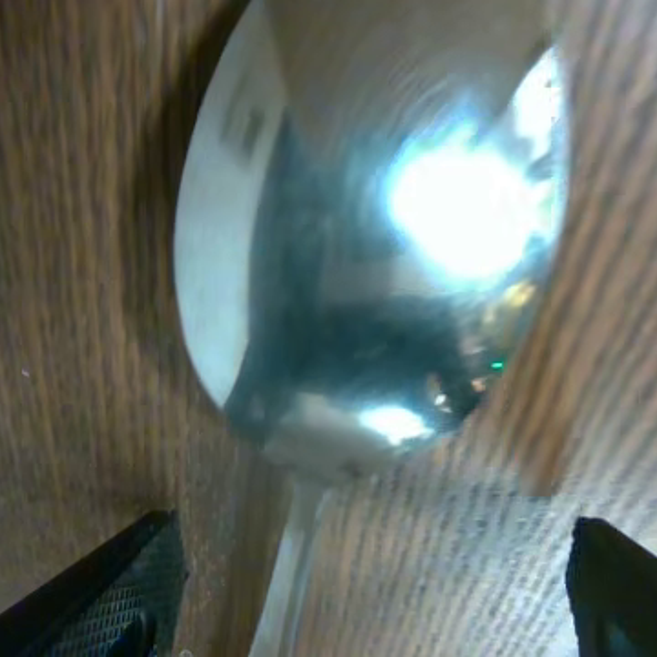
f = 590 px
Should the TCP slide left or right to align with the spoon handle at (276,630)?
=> left
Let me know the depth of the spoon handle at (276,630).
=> approx. 11.5 cm
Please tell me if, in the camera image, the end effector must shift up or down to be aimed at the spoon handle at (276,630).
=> down
